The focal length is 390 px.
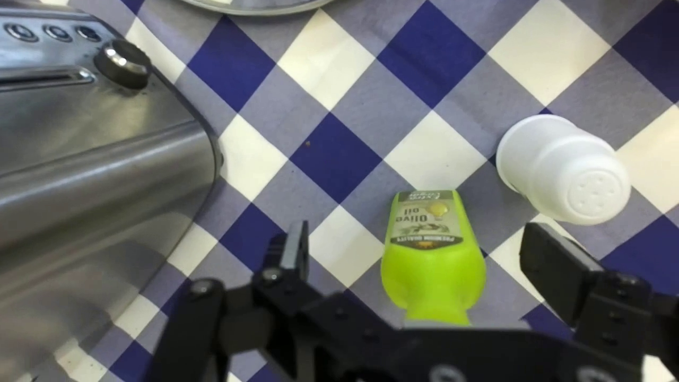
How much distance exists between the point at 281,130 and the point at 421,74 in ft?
0.301

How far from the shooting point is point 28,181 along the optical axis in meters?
0.138

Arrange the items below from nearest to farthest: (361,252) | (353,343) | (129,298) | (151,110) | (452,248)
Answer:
(353,343) → (452,248) → (151,110) → (361,252) → (129,298)

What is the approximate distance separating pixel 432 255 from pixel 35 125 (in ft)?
0.539

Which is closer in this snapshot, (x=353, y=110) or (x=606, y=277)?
(x=606, y=277)

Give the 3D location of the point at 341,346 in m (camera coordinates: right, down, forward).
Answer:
(0.000, 0.033, 0.083)

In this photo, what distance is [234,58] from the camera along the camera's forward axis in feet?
0.789

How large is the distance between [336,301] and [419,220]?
0.098 metres

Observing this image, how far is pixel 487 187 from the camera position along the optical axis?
0.230 m

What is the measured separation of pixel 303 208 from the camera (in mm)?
257

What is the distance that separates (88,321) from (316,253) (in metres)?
0.147

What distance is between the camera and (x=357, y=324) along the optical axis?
88 millimetres

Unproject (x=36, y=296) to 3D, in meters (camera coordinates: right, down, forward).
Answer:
(-0.115, 0.039, 0.147)

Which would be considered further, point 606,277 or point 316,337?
point 606,277

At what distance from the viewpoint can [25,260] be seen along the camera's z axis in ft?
0.445

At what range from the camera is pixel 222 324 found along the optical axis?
3.93 inches

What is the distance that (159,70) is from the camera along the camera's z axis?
0.252 metres
